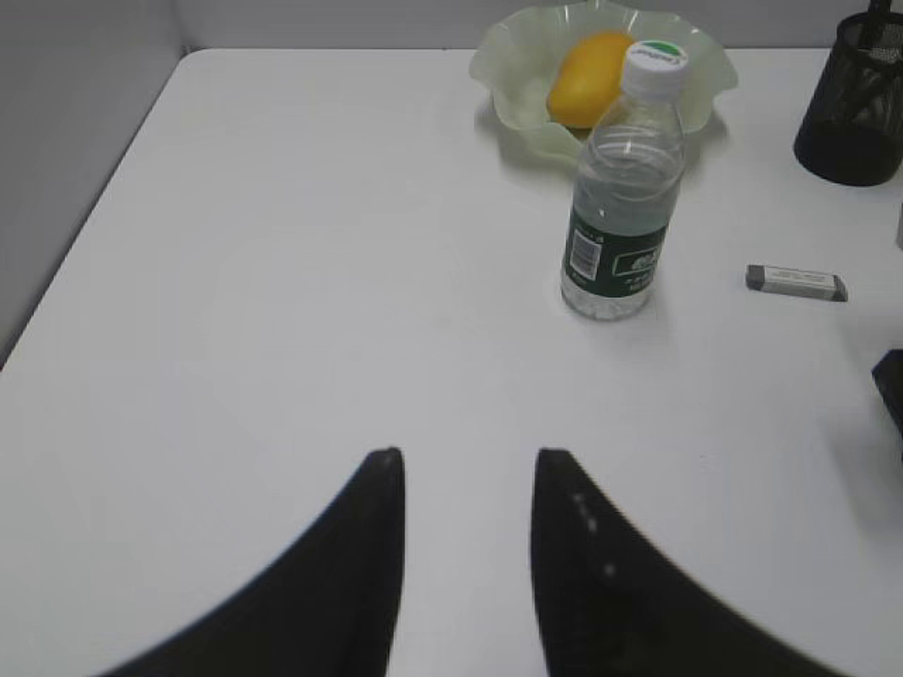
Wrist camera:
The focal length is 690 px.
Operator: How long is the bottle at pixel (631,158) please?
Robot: Roughly 6.7 inches
